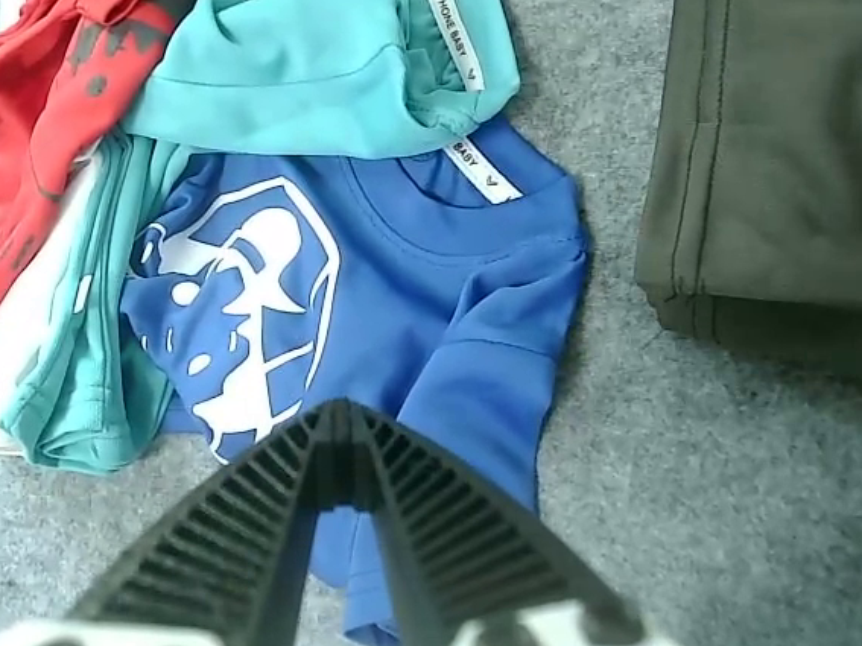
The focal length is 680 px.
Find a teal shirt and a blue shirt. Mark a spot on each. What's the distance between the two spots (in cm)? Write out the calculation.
Teal shirt: pixel (335, 61), depth ≈ 26.6 cm
Blue shirt: pixel (405, 286), depth ≈ 26.8 cm
Offset in the image plane ≈ 9.1 cm
Depth offset = 26.8 - 26.6 = 0.2 cm
Straight-line distance = sqrt(offset in the image plane^2 + depth offset^2) = sqrt(9.1^2 + 0.2^2) = 9.1 cm
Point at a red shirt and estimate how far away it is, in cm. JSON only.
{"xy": [53, 79], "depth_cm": 31.0}
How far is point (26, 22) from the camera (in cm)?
32.2
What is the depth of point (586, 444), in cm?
24.3
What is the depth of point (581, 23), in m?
0.275
